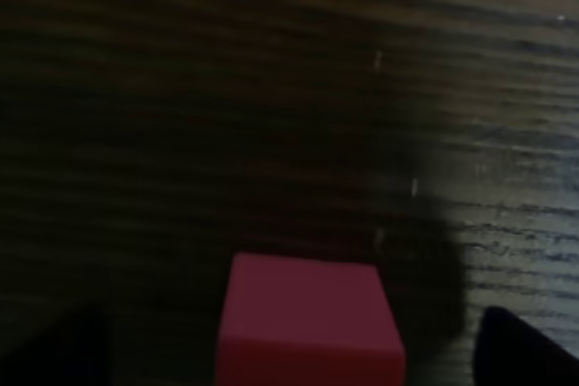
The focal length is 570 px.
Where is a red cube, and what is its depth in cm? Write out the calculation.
Pixel: (308, 346)
Edges: (219, 348), (403, 361)
Size in pixels = √((403 - 219)² + (361 - 348)²) = 184 px
True size ≈ 2.4 cm
Distance from the camera = focal length · true size / size in pixels = 570 · 2.4 / 184 = 7.4 cm
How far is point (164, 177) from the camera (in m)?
0.100
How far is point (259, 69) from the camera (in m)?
0.096
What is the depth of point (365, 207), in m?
0.101
